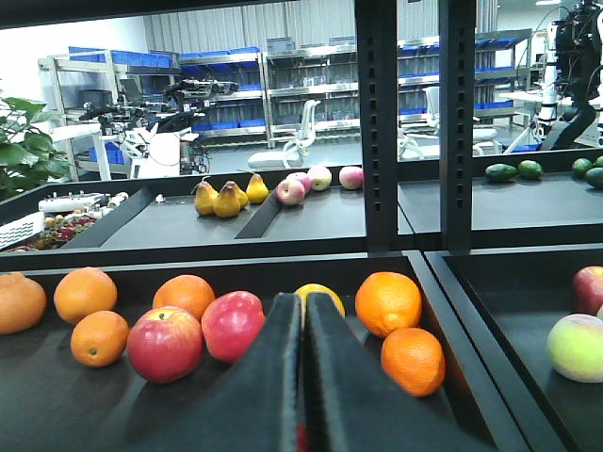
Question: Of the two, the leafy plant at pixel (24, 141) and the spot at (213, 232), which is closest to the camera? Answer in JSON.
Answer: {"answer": "spot at (213, 232)"}

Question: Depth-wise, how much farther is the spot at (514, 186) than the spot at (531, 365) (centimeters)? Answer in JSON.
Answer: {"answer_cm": 79.3}

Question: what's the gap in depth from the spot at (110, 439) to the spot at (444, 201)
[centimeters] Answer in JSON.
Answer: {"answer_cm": 27.3}

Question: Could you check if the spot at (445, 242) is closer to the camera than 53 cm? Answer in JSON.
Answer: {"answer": false}

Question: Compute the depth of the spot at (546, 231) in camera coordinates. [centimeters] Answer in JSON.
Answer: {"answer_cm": 83.9}

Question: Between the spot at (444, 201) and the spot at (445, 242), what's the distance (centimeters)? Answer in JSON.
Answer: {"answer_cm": 6.9}

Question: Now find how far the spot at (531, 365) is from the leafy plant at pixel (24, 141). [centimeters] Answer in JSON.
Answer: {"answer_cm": 233.4}

